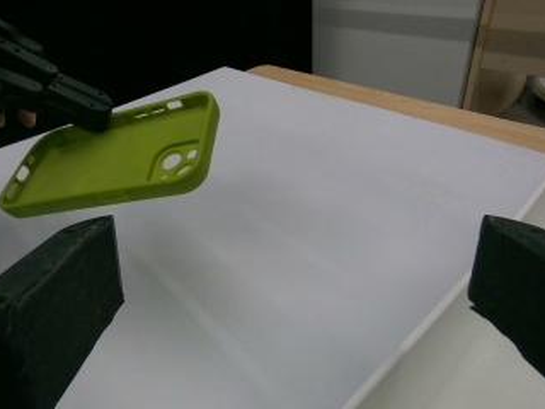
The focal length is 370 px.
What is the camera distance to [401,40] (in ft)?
4.468

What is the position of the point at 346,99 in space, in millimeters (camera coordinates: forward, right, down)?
(530, 105, -149)

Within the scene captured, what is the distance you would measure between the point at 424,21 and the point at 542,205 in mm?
1314

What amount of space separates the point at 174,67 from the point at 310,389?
3.454 ft

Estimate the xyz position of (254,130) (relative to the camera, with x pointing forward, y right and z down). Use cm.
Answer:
(48.1, -2.4, -9.6)

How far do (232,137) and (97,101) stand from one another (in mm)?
233

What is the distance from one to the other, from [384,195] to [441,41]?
1205 mm

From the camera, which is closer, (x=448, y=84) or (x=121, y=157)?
(x=121, y=157)

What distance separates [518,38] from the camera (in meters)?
1.201

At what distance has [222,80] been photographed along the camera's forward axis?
659mm

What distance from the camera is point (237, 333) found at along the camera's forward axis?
0.796 ft

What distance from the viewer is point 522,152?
0.379 meters

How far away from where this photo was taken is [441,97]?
1.410 m

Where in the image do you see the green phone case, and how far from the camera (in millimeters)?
[113,157], 236 millimeters

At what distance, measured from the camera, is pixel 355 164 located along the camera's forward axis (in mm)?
392

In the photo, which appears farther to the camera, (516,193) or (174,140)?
(516,193)

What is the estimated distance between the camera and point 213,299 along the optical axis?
267 millimetres

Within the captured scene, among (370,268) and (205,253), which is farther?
(205,253)
